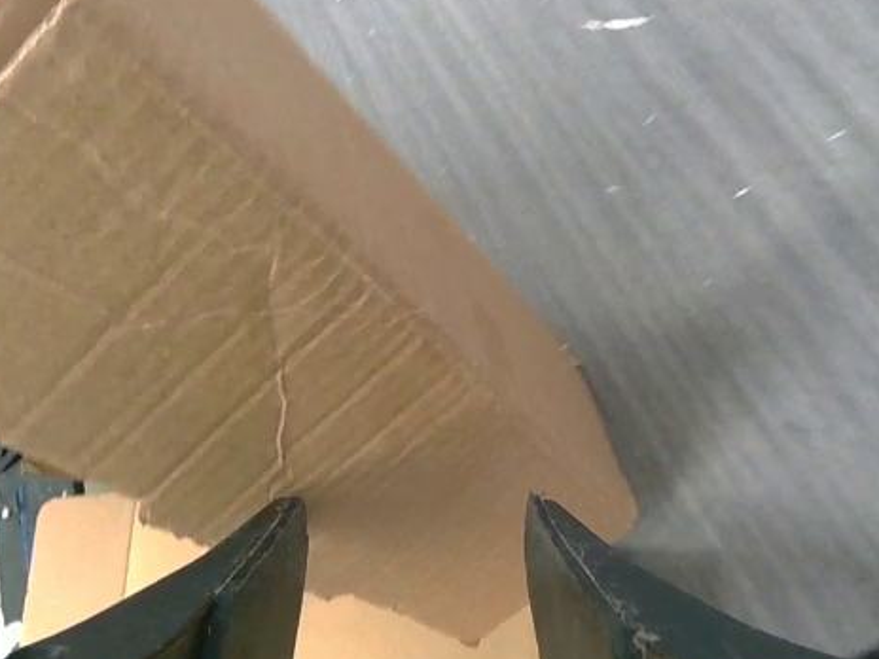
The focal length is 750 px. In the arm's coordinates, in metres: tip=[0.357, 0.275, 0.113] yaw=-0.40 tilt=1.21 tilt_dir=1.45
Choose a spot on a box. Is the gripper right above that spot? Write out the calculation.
Box: pixel (141, 258)
Spot straight below the gripper: (485, 521)
Error right in the image ≈ -0.004 m
Error up in the image ≈ 0.032 m
Image right, in the arm's axes = (cos(yaw), sin(yaw)) = (cos(-0.40), sin(-0.40)) = (0.921, -0.389)
Image up, in the arm's axes = (-sin(yaw), cos(yaw)) = (0.389, 0.921)
Move = error right * image right + error up * image up = -0.004 * (0.921, -0.389) + 0.032 * (0.389, 0.921) = (0.009, 0.031) m
New position = tip + move = (0.357, 0.275) + (0.009, 0.031) = (0.366, 0.306) m
Length of the move = sqrt(0.009^2 + 0.031^2) = 0.032 m
Lined up (within 0.02 m)? 0.032 >= 0.02, so no
